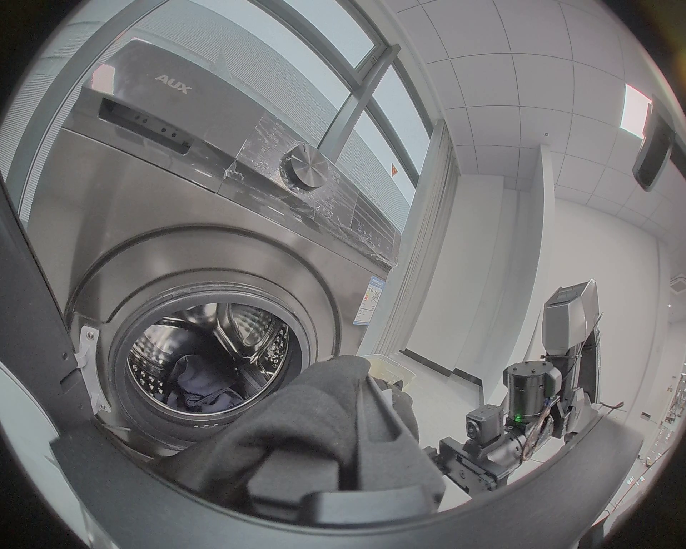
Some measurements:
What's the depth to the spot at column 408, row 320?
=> ~2.11 meters
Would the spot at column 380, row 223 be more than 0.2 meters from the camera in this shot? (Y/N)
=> Y
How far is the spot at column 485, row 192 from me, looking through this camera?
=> ~2.14 meters
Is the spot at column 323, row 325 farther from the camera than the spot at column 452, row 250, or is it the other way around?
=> the spot at column 452, row 250
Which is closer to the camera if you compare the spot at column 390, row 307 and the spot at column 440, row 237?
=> the spot at column 390, row 307
